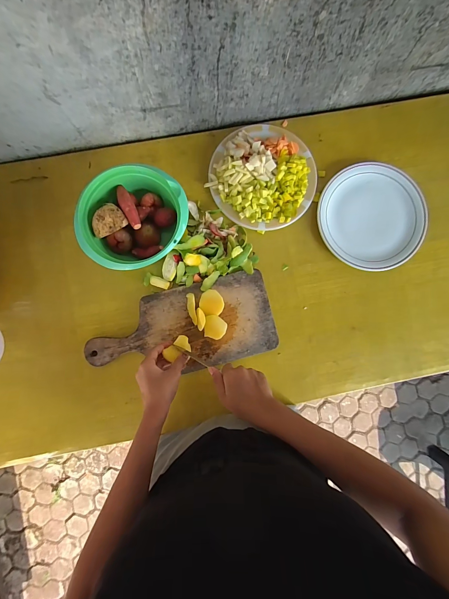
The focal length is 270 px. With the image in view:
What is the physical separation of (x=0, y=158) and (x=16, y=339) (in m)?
0.369

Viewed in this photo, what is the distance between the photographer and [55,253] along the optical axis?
0.560 metres

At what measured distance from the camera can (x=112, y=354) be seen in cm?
53.6

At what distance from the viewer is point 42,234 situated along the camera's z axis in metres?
0.561

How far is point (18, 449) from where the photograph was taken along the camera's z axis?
20.96 inches

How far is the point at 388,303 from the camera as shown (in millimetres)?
597

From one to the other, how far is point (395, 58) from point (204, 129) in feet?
1.260

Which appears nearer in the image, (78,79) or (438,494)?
(78,79)

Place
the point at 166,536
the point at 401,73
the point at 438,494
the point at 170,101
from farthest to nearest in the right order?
the point at 438,494 > the point at 401,73 > the point at 170,101 > the point at 166,536

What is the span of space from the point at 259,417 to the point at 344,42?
0.626 metres

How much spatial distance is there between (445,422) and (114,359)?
1.688 m

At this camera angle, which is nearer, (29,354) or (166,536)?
(166,536)

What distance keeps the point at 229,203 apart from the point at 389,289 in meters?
0.392

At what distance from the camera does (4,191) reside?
557 millimetres

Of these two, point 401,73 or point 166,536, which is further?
point 401,73

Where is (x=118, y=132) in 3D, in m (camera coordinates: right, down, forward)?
(-0.214, -0.337, 0.553)

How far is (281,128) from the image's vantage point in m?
0.581

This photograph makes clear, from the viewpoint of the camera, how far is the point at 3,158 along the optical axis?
562 mm

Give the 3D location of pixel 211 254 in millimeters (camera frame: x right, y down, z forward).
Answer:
(-25, -86, 532)

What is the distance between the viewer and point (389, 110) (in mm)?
615

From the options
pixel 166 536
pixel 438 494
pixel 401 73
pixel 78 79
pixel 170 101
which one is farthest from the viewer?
pixel 438 494

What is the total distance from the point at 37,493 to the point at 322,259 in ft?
5.226

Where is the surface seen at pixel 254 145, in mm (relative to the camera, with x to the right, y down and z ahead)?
(61, -312, 558)
